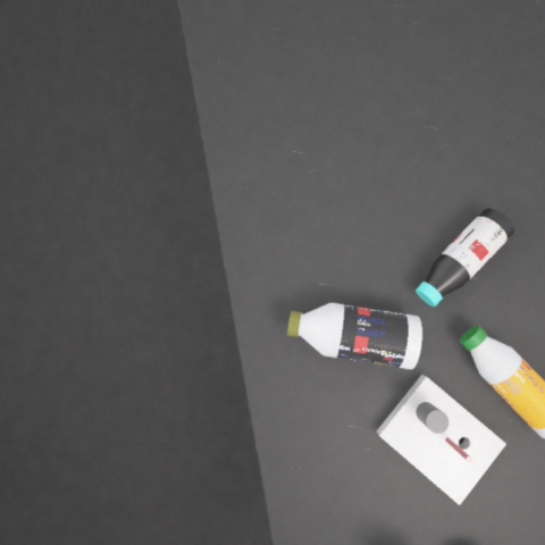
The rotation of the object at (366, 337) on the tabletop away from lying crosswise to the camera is 9°.
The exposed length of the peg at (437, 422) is 0.042 meters.
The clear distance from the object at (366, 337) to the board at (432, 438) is 0.026 meters.
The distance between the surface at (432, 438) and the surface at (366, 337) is 0.156 meters.
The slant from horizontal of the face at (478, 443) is 0°.
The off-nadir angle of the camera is 8°.
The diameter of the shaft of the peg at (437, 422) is 0.026 meters.
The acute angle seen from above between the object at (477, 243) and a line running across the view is 45°.
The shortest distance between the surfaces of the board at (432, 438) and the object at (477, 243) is 0.087 meters.
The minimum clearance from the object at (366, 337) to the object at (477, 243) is 0.025 meters.
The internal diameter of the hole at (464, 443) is 0.015 meters.
